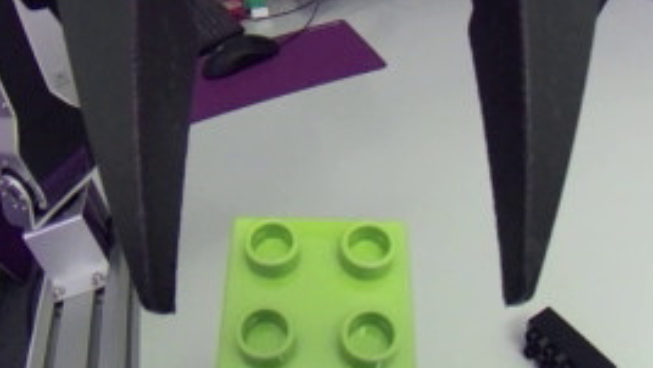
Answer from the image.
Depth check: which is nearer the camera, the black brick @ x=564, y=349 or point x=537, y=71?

Point x=537, y=71.

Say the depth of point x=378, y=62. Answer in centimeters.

75.3 centimeters.

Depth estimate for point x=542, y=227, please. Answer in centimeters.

8.9 centimeters.

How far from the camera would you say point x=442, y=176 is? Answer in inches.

20.1 inches.

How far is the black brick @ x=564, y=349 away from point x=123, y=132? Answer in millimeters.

290 millimeters.

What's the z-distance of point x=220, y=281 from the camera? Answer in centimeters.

45.3 centimeters.

